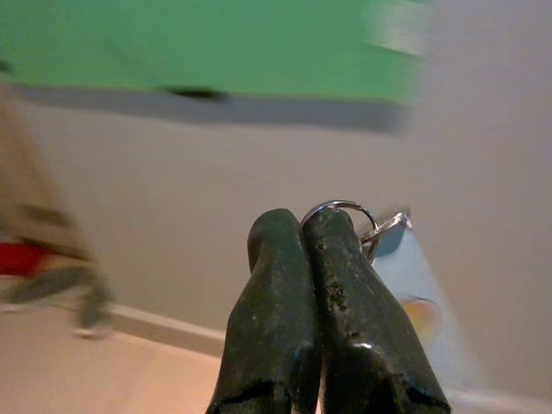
<question>Camera-wise, the surface at 168,349 or the surface at 491,87, which is closer?</question>
<answer>The surface at 491,87</answer>
<question>Which is the more distant of the surface at 181,367 and the surface at 435,40?</question>
<answer>The surface at 181,367</answer>
<question>What's the distance from my viewpoint to the surface at 300,249 in metres?</question>
<answer>0.077 m</answer>
